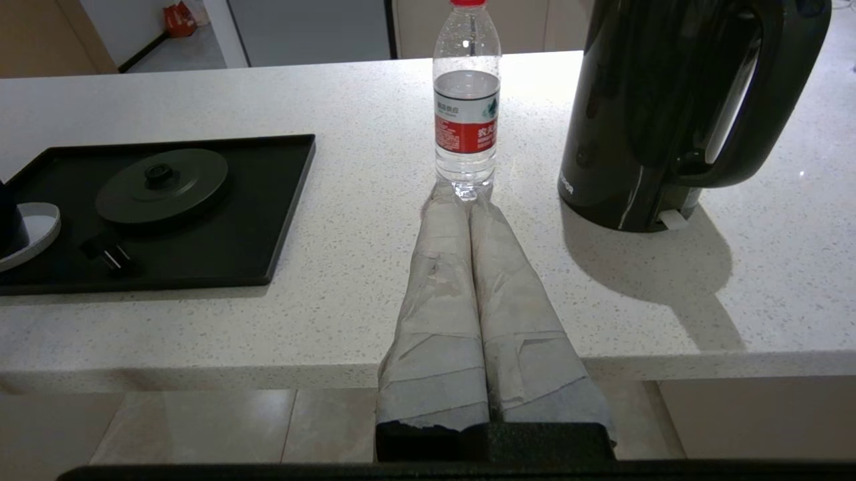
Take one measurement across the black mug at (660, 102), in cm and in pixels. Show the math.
True size: about 15.4 cm
Opposite edges: (577, 86), (783, 126)
Apparent size = sqrt((783 - 577)^2 + (126 - 86)^2) = 210 px
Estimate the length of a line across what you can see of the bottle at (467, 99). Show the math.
True size: about 5.8 cm
Opposite edges: (434, 98), (498, 100)
Apparent size = sqrt((498 - 434)^2 + (100 - 98)^2) = 64 px
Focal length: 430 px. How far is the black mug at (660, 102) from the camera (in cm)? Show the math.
Depth = focal length * true size / apparent size = 430 * 15.4 / 210 = 31.5 cm
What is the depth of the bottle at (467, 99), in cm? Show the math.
Depth = focal length * true size / apparent size = 430 * 5.8 / 64 = 39.0 cm
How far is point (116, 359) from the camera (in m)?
0.34
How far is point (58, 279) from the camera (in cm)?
39.3
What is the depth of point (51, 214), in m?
0.45
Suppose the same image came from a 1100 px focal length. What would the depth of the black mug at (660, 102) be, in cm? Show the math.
Depth = focal length * true size / apparent size = 1100 * 15.4 / 210 = 80.7 cm
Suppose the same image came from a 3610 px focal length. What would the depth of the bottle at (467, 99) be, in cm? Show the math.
Depth = focal length * true size / apparent size = 3610 * 5.8 / 64 = 327.2 cm
